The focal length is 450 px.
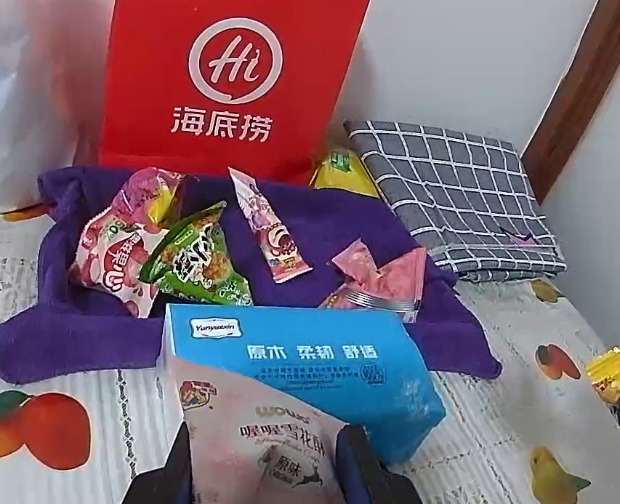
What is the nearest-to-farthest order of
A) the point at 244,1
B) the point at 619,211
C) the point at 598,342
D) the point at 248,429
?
the point at 248,429 → the point at 244,1 → the point at 598,342 → the point at 619,211

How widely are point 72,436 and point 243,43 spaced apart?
0.340 m

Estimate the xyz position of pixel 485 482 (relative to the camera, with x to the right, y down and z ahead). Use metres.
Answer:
(0.131, 0.159, 0.274)

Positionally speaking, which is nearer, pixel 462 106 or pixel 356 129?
pixel 356 129

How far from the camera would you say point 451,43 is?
0.565 metres

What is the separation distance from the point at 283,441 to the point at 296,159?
393 millimetres

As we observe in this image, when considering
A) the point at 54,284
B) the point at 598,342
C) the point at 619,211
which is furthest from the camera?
the point at 619,211

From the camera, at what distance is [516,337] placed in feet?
1.454

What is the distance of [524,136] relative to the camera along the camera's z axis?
72.4 centimetres

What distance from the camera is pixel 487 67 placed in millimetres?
610

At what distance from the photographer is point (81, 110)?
0.438 m

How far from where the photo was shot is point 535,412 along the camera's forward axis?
1.159ft

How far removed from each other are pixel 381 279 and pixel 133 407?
20.9 centimetres

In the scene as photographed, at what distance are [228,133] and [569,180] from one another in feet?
2.018

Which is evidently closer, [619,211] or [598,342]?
[598,342]

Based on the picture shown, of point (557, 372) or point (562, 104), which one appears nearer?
point (557, 372)

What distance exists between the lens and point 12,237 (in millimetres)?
323

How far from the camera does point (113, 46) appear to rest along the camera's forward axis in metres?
0.329

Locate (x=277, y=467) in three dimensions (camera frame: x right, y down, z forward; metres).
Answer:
(-0.007, 0.050, 0.097)

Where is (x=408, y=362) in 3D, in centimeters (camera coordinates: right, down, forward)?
(6.0, 6.6, 26.2)

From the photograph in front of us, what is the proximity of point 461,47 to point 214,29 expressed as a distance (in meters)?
0.386

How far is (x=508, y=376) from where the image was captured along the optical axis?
0.383m
